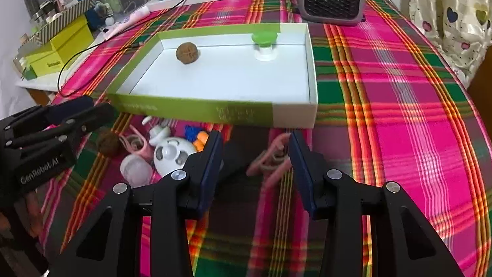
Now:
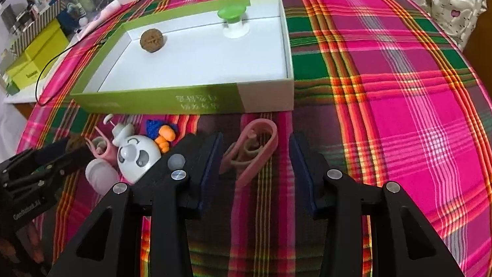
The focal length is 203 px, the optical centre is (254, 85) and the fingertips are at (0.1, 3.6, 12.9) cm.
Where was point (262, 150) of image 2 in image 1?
[288, 158]
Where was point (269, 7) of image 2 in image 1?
[296, 36]
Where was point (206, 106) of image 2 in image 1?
[241, 119]
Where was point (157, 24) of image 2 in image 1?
[192, 38]
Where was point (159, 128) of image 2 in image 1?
[197, 133]
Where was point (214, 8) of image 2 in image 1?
[246, 30]
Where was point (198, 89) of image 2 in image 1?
[235, 104]
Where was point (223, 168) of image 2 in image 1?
[253, 171]
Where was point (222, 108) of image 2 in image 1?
[254, 122]
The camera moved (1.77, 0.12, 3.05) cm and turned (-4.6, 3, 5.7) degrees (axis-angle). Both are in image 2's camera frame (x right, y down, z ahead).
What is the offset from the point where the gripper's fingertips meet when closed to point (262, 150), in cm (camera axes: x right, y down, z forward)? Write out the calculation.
Same point in image 1: (288, 158)
Lens distortion: too large to triangulate
Depth ≈ 11.8 cm
Right of the camera = (x - centre x) × depth / focal length = (262 - 254) × 11.8 / 203 = 0.5 cm
Down from the camera = (y - centre y) × depth / focal length = (150 - 85) × 11.8 / 203 = 3.8 cm
From the fingertips = (right, down, depth) - fingertips = (0.5, 3.8, 11.8) - (0.1, 3.6, 12.9) = (0.4, 0.2, -1.1) cm
If I closed now, would that point be between the fingertips? yes
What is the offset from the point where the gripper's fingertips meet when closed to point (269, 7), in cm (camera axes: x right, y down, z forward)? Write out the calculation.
Same point in image 1: (296, 36)
Lens distortion: too large to triangulate
Depth ≈ 23.6 cm
Right of the camera ≈ 1.9 cm
Down from the camera ≈ -9.5 cm
From the fingertips = (right, down, depth) - fingertips = (1.9, -9.5, 23.6) - (0.1, 3.6, 12.9) = (1.8, -13.1, 10.7) cm
If I closed now, would that point be between the fingertips? no
